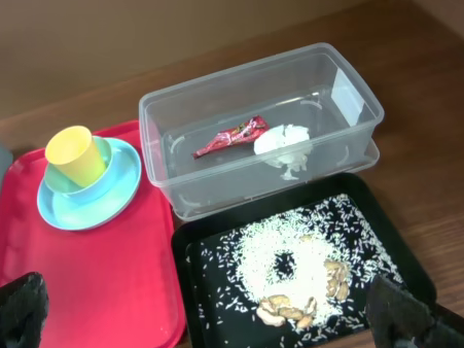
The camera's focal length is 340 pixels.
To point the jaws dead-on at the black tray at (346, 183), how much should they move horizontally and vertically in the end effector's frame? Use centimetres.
right 19.1 centimetres, then down 14.2 centimetres
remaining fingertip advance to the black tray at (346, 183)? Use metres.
about 0.342 metres
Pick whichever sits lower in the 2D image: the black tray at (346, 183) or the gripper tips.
the gripper tips
